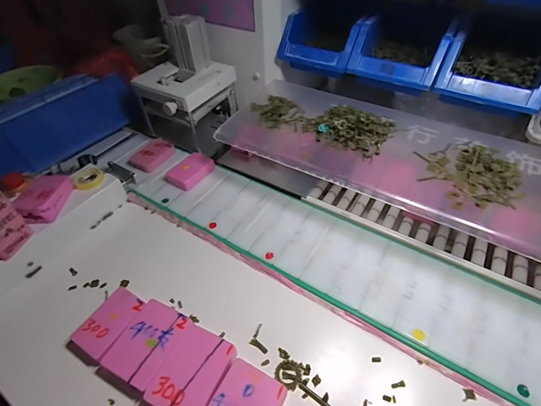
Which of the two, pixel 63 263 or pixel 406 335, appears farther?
pixel 63 263

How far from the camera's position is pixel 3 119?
46.5 centimetres

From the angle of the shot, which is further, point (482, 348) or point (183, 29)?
point (183, 29)

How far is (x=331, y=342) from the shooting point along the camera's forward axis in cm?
33.5

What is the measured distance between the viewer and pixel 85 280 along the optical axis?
396 mm

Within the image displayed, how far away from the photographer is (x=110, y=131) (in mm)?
615

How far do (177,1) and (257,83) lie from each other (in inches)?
8.08

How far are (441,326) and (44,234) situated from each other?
19.35 inches

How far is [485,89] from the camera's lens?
1.327 ft

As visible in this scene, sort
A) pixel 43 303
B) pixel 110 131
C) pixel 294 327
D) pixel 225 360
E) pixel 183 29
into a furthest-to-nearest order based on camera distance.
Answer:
pixel 110 131
pixel 183 29
pixel 43 303
pixel 294 327
pixel 225 360

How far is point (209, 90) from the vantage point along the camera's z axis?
1.686 feet

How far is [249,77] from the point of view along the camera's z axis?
56.5 cm

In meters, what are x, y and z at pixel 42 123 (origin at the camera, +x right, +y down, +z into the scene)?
(-0.382, -0.134, 0.520)

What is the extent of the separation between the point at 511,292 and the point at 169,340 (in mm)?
389

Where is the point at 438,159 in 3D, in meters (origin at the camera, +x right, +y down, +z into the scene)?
(0.199, -0.051, 0.367)

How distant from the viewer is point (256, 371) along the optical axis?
11.81 inches

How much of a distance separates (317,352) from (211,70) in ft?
1.525

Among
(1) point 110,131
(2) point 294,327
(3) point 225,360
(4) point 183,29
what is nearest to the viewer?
(3) point 225,360

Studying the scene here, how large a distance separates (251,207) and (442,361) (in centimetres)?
29.5

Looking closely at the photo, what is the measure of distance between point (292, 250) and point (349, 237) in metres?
0.080

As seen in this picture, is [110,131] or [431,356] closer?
[431,356]

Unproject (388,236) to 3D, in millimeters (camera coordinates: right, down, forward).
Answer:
(162, 46, 425)

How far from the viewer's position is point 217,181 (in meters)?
0.501
